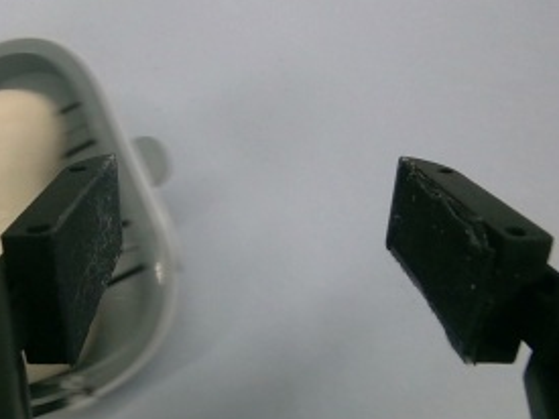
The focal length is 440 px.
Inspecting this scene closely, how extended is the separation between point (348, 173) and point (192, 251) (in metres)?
0.08

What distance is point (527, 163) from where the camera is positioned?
23.6 centimetres

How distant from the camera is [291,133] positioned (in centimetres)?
21.2

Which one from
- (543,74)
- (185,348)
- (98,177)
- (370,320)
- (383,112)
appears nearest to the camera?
(98,177)

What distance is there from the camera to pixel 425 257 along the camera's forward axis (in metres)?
0.10

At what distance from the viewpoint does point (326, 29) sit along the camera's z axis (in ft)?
0.76

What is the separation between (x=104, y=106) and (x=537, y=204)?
0.21 m

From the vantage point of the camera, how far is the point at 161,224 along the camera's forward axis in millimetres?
134

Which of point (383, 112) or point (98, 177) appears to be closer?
point (98, 177)

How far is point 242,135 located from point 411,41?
10.8 cm

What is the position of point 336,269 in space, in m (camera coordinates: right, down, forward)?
(0.024, 0.026, 0.200)

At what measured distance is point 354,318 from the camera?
0.20 m

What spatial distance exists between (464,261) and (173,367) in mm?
130

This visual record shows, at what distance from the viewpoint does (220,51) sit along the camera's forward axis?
215 mm

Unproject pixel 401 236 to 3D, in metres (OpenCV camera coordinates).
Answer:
(0.028, 0.006, 0.107)

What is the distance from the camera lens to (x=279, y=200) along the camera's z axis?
0.20 m

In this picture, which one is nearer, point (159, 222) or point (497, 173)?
point (159, 222)

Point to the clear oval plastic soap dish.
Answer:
(104,137)
